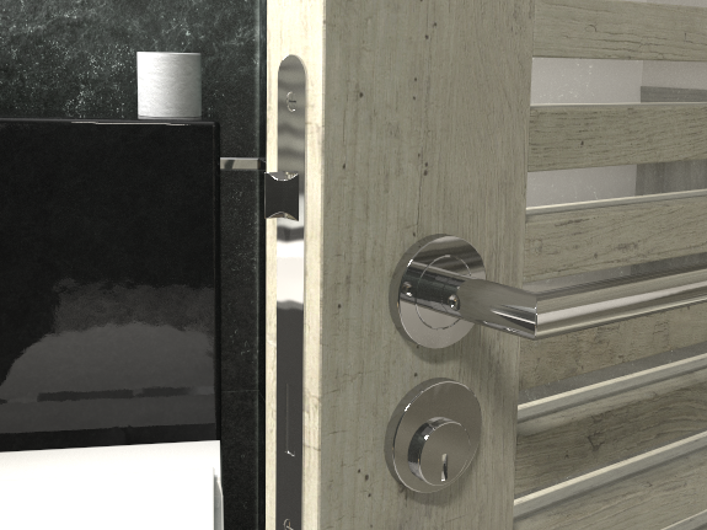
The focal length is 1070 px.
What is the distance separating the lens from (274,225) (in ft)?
1.85

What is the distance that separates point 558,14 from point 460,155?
0.35 ft

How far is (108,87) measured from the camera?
243 centimetres

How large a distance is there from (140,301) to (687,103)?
172 centimetres

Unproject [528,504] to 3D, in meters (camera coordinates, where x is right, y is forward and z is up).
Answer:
(0.11, 0.69, -0.15)

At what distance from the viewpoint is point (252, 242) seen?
2.54 metres

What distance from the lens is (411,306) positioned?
1.85 ft

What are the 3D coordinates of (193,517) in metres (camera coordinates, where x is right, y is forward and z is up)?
(-0.27, 1.91, -0.43)

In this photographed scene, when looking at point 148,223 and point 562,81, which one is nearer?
point 562,81

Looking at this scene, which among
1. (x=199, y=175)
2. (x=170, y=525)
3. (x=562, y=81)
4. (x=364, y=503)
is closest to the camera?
(x=364, y=503)

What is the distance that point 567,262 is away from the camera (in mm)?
641

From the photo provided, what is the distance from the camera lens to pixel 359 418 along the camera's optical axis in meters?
0.57

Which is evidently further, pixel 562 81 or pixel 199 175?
pixel 199 175

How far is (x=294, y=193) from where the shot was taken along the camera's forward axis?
21.4 inches

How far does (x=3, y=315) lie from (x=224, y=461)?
654 millimetres

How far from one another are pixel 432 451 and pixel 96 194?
176 centimetres

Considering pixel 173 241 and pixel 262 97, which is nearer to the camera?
pixel 173 241

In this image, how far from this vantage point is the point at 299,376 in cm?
56

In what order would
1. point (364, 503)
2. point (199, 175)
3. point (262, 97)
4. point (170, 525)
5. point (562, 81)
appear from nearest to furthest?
point (364, 503) < point (562, 81) < point (170, 525) < point (199, 175) < point (262, 97)

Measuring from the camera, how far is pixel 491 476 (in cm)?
63

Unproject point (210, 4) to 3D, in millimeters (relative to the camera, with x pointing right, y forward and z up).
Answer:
(-312, 2418, 578)

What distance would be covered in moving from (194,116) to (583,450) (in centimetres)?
175

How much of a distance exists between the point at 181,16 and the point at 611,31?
1.91 metres
